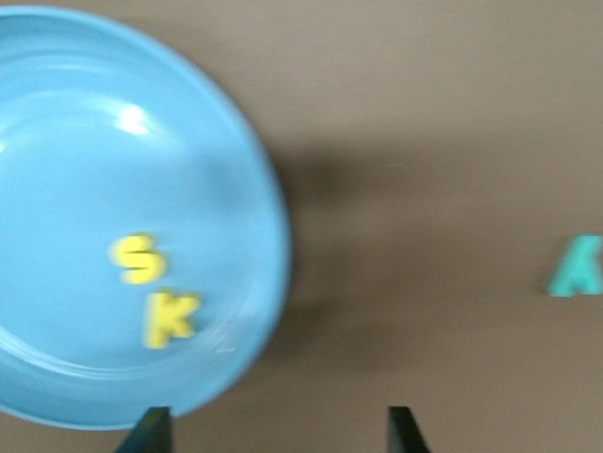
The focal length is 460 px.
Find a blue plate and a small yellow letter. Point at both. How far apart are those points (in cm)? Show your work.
Blue plate: pixel (107, 233), depth ≈ 22.4 cm
Small yellow letter: pixel (168, 309), depth ≈ 23.2 cm
Gap across the image ≈ 4.7 cm
Depth gap = 23.2 − 22.4 = 0.8 cm
Total distance = √(gap across the image² + depth gap²) = √(4.7² + 0.8²) = 4.8 cm
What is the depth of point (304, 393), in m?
0.259
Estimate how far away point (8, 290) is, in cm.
23.1
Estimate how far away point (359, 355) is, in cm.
25.1
